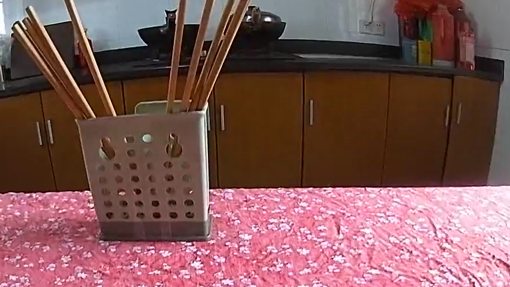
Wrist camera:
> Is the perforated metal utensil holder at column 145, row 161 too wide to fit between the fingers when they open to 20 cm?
nope
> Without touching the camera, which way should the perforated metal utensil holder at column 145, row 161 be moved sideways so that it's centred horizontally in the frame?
right
